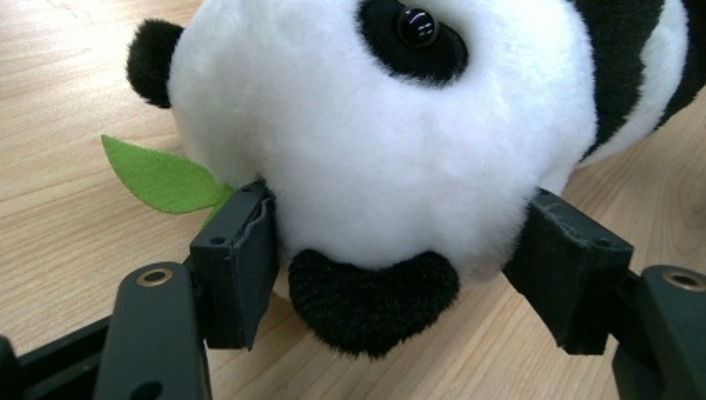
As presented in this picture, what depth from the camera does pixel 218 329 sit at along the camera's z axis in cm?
7.5

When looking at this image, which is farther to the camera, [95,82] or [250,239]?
[95,82]

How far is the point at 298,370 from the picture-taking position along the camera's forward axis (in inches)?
4.87

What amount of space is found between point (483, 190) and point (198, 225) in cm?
11.0

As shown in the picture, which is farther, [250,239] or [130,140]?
[130,140]

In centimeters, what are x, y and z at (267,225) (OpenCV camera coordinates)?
(-2.1, 0.6, 8.8)

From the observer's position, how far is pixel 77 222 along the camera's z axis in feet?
0.431

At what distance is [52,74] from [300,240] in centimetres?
16.0

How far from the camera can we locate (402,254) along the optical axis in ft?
0.313

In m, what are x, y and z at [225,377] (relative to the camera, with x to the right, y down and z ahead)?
(-0.041, 0.058, 0.117)

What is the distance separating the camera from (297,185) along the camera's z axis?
9.3 cm

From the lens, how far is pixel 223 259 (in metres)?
0.069

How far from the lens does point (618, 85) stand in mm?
108

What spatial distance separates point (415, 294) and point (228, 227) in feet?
0.159

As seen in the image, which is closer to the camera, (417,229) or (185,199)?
(417,229)

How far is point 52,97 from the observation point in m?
0.157

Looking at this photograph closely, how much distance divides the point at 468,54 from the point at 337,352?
0.106 meters

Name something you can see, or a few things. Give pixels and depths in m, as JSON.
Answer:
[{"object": "toy panda", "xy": [375, 150], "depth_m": 0.089}, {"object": "black ear", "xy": [372, 304], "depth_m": 0.094}, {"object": "green leaf", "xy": [157, 179], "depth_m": 0.138}]
